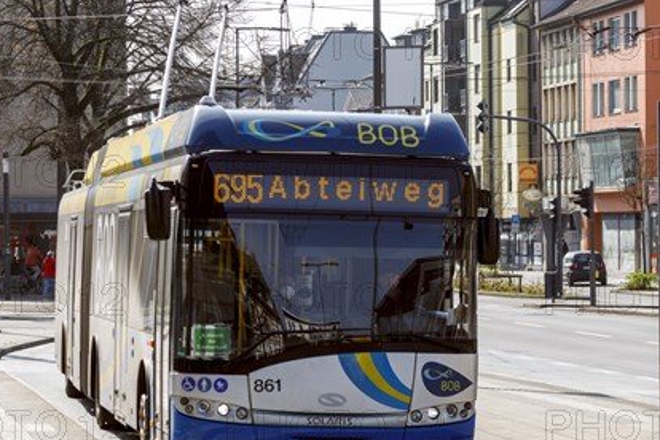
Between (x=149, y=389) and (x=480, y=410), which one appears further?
(x=480, y=410)

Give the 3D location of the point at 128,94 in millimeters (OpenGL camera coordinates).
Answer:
(-6005, 3728, -56741)

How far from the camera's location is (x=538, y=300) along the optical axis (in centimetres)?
6300

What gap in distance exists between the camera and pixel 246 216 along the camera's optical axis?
1448 centimetres

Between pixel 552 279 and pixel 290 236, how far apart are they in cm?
4633

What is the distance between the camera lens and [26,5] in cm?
5638

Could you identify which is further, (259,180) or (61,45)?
(61,45)

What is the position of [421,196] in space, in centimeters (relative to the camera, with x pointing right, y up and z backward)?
(71, 18, -1473)

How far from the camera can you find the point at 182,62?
2098 inches

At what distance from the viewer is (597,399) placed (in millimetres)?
23517

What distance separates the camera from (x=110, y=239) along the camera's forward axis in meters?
19.5

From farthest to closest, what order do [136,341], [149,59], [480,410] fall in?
1. [149,59]
2. [480,410]
3. [136,341]

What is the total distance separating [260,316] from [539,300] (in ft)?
161

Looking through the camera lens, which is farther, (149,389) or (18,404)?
(18,404)

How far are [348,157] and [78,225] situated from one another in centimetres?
915

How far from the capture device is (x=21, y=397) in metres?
23.9

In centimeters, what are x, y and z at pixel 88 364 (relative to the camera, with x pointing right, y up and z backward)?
(-271, -162, -2143)

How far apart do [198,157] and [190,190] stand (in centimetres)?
29

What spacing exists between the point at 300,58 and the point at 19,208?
3424 centimetres

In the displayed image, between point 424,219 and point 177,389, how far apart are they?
7.54 ft

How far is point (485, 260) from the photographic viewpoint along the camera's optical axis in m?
14.8

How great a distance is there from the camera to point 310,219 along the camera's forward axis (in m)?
14.5

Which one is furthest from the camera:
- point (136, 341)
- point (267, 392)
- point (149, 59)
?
point (149, 59)
